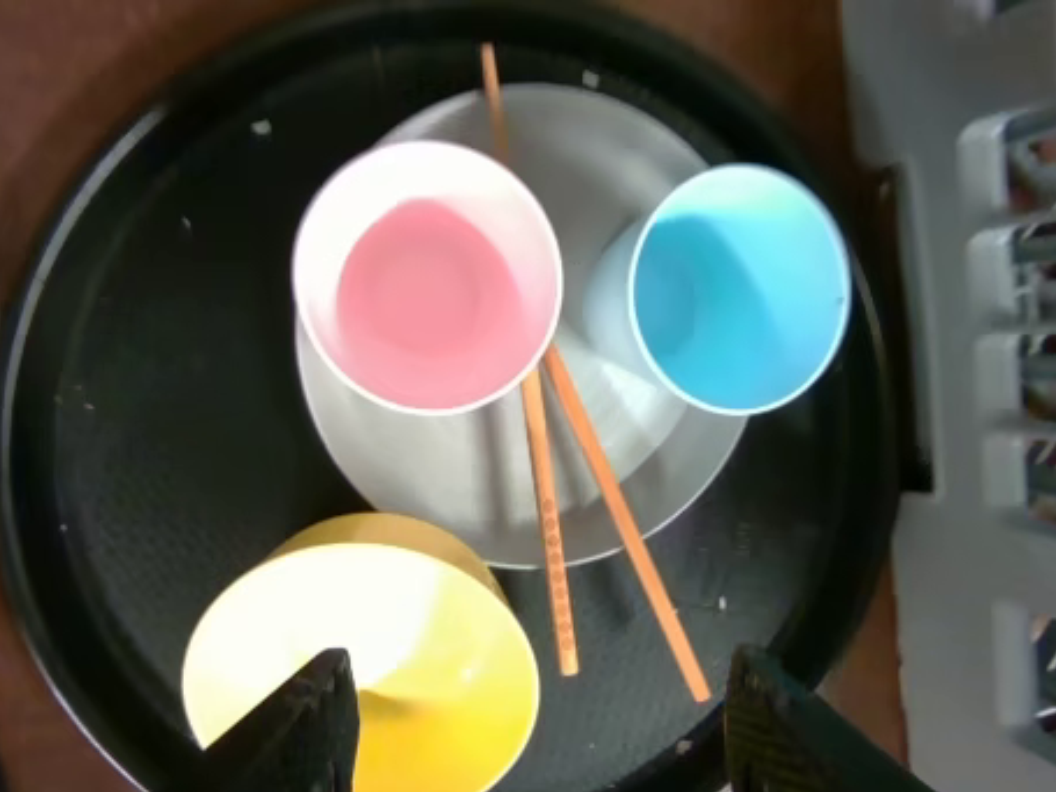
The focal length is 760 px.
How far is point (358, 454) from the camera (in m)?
0.292
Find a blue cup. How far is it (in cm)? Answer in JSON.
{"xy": [718, 291], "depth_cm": 29.9}
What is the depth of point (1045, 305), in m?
0.280
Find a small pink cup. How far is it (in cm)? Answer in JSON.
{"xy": [423, 252], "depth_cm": 27.7}
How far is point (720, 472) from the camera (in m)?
0.339
